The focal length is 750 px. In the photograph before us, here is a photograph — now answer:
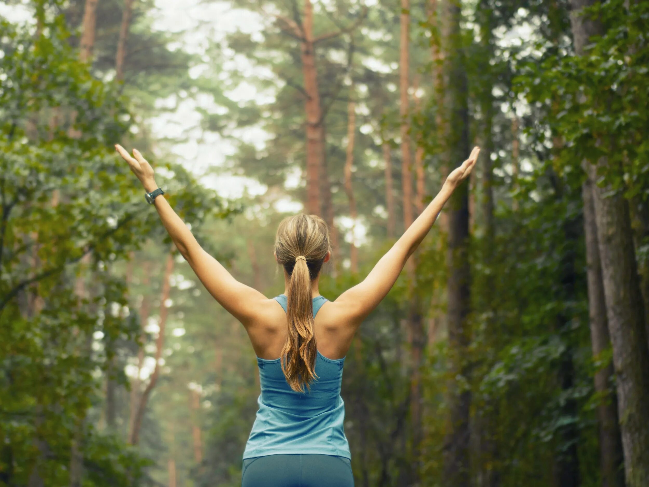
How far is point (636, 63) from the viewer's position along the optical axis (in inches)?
251

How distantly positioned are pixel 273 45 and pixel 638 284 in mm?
17979

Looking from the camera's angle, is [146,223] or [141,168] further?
[146,223]

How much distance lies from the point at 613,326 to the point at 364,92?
2190 cm

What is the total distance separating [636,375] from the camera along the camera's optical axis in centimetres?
734

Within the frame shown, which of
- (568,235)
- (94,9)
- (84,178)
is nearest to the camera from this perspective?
(84,178)

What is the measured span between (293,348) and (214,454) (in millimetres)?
31894

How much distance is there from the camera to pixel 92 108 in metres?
11.1

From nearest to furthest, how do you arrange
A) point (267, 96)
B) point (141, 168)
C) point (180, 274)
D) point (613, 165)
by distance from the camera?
point (141, 168) < point (613, 165) < point (267, 96) < point (180, 274)

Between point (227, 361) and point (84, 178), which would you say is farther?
point (227, 361)

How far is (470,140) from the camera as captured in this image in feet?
42.2

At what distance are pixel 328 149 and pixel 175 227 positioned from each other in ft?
88.6

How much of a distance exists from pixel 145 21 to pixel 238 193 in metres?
15.3

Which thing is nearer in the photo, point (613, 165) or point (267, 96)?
point (613, 165)

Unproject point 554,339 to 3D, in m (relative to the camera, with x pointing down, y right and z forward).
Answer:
(1.44, 3.45, 11.26)

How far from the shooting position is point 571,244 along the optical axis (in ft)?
39.3

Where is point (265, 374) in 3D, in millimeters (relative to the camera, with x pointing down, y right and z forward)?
(440, -198, 2497)

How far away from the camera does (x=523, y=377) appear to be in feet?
37.0

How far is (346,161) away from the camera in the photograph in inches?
1176

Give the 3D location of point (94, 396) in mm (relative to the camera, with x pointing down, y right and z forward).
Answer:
(3417, -5114, 16515)

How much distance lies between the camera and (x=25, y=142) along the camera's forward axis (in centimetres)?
962

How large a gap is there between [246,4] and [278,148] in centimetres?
705

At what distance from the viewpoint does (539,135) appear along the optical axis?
748cm
